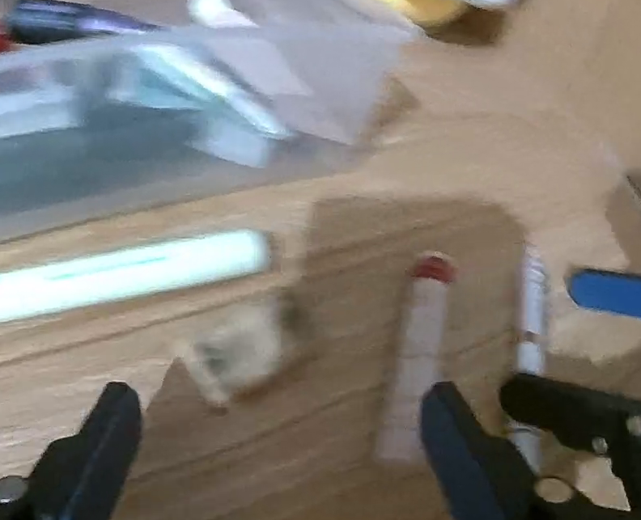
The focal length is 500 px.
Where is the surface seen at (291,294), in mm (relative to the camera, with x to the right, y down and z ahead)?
(-10, 12, 175)

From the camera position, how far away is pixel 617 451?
0.12 m

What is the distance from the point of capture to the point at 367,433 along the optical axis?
0.15 meters

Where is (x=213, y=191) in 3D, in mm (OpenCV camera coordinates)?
(-43, -28, 194)

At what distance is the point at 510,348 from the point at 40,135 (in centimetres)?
18.3

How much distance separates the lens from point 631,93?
0.29 m

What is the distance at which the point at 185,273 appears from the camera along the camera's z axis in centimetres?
15.6

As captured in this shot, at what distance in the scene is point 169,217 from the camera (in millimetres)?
184

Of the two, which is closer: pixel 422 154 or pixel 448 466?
pixel 448 466

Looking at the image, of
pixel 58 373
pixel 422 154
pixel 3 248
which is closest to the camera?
pixel 58 373

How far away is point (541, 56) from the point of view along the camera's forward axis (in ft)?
1.14

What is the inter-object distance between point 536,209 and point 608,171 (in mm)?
108

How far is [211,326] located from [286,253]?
0.04 metres

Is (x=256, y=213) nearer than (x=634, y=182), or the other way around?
(x=256, y=213)

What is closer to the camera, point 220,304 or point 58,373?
point 58,373

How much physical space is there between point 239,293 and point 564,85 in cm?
31.2

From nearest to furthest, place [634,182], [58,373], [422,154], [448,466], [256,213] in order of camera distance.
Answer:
[448,466]
[58,373]
[256,213]
[422,154]
[634,182]

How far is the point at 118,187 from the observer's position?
166mm

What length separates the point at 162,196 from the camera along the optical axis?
0.18m

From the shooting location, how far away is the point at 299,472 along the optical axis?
13.6 cm

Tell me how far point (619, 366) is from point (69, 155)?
0.24m

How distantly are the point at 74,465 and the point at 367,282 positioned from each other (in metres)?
0.13

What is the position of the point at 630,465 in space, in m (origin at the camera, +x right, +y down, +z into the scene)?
(0.084, 0.054, 0.106)
